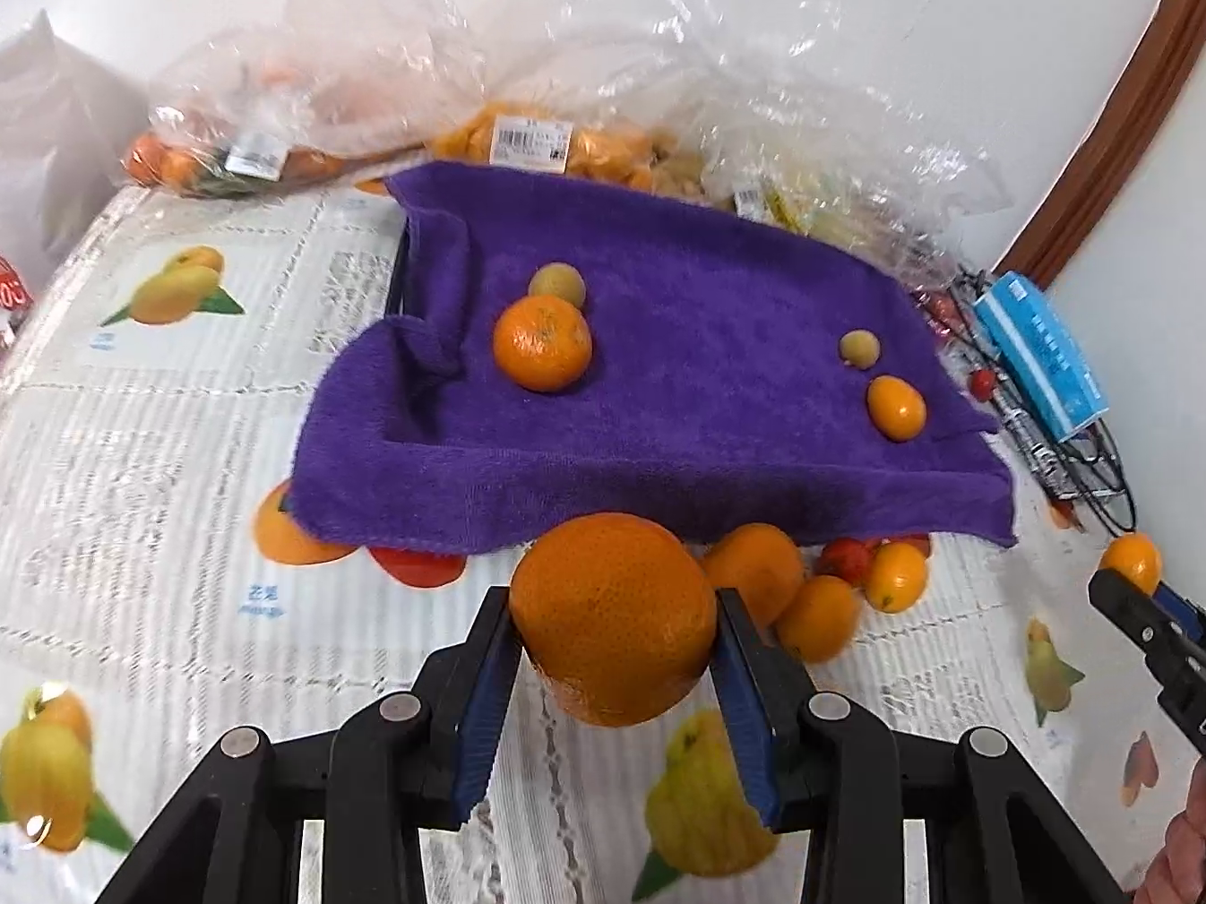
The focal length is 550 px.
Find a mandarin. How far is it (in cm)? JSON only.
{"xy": [541, 341], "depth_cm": 21.8}
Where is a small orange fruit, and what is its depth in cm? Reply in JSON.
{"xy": [895, 407], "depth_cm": 28.4}
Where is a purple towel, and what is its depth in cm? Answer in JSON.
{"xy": [711, 414], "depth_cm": 26.2}
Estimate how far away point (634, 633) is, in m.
0.10
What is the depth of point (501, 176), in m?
0.28
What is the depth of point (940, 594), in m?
0.25
